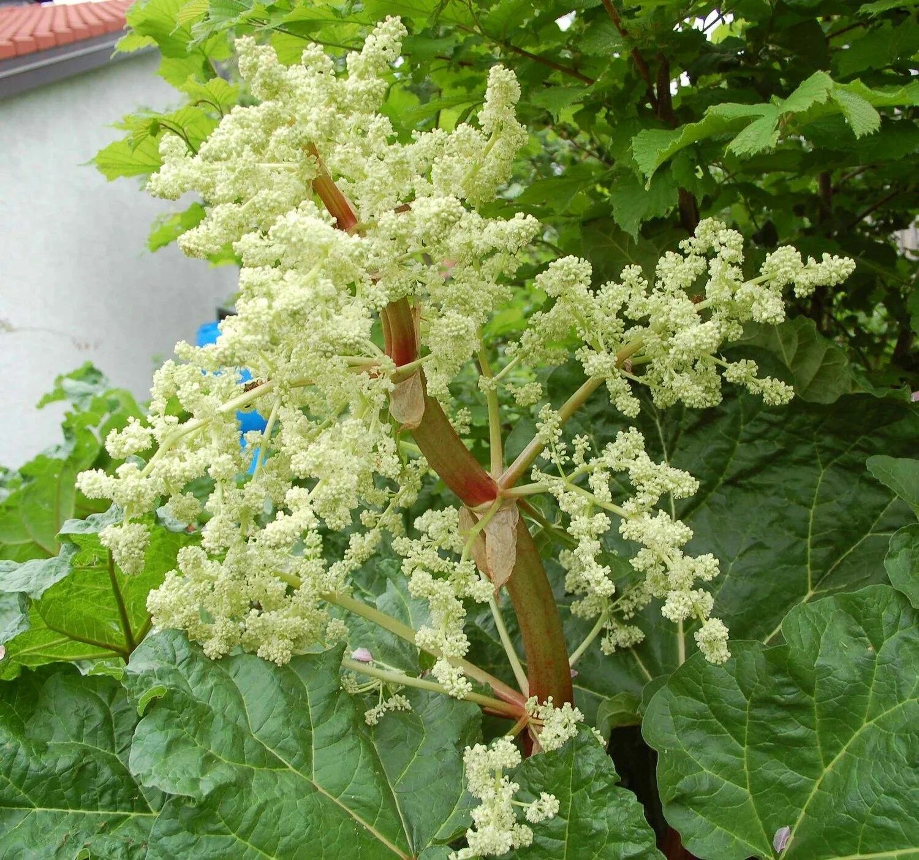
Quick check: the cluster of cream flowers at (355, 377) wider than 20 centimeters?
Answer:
yes
